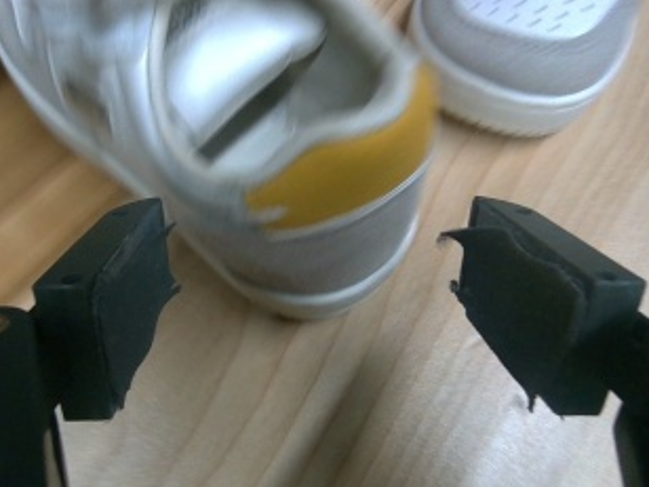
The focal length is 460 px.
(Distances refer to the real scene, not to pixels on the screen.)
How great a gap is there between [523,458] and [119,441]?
0.343 feet

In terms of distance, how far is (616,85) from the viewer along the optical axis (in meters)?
0.18

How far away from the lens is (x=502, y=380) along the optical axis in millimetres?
128

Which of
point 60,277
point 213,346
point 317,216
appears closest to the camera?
point 60,277

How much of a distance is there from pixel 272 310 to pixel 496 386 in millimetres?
64

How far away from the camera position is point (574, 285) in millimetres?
75

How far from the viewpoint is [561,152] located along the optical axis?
163mm

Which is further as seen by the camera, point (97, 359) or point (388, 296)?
point (388, 296)

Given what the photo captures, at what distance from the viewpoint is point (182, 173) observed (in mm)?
112

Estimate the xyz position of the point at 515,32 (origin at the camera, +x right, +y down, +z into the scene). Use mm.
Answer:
(57, -63, 141)

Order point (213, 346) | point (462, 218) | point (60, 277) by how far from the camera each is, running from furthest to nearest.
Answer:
point (462, 218) > point (213, 346) > point (60, 277)

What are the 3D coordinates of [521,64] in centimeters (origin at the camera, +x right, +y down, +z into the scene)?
(6.0, -5.5, 14.4)

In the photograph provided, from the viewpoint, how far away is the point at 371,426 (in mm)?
121

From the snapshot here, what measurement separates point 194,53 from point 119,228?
0.06 m

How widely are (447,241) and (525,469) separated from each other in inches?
2.54

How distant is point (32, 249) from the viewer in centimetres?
13.7

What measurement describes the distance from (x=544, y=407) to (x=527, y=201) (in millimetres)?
64

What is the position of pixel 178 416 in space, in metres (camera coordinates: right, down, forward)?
(-0.039, 0.046, 0.119)

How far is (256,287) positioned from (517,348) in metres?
0.07

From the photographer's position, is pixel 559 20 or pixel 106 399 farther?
pixel 559 20

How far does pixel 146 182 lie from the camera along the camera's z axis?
11.7 centimetres

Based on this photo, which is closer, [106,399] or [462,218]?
[106,399]

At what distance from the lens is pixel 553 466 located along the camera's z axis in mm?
120
